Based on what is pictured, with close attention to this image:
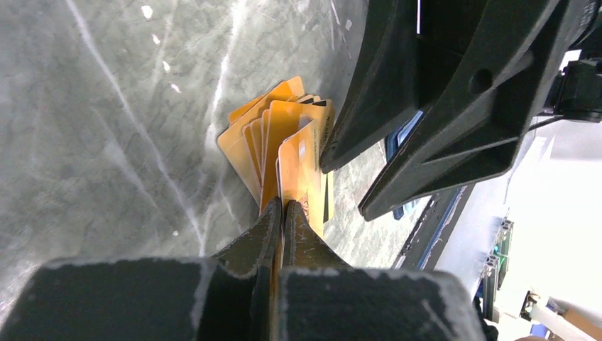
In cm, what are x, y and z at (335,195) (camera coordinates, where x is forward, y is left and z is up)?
(23.5, -2.7, -1.8)

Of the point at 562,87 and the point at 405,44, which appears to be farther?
the point at 562,87

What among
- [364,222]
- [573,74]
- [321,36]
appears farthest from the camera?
[573,74]

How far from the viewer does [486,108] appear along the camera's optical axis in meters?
0.142

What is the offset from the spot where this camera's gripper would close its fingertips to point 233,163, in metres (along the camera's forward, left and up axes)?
(0.009, 0.028, 0.022)

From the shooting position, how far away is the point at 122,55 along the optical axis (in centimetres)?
11.4

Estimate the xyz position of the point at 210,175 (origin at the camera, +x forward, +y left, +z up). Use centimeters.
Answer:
(15.3, 4.5, -0.1)

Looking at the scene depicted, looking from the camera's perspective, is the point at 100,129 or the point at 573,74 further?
the point at 573,74

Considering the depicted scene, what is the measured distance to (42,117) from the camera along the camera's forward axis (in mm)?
102

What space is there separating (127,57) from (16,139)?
0.150 ft

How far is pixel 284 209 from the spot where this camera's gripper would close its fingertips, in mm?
15

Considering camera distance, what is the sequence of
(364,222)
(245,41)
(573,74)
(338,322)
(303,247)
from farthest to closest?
(573,74), (364,222), (245,41), (303,247), (338,322)

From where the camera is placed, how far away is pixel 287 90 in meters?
0.173

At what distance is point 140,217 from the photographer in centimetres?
13.3

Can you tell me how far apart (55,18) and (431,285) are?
13.0 cm

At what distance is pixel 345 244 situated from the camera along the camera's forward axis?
26.2 cm

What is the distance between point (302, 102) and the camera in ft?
0.584

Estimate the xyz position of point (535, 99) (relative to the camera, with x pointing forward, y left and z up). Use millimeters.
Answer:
(126, -98, 30)

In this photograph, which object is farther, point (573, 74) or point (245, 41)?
point (573, 74)

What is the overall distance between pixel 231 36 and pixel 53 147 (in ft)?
0.282

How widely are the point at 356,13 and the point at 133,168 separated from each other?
0.550 feet

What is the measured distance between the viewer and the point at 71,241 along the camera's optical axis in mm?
116

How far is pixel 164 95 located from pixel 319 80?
0.323ft

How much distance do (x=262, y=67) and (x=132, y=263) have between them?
0.466 ft

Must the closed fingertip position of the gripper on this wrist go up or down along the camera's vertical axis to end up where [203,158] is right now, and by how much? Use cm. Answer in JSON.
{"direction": "up", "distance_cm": 2.4}

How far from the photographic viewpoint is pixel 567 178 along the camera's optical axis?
1123 mm

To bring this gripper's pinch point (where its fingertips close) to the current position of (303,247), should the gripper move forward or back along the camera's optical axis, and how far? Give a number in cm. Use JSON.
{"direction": "back", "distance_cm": 6.1}
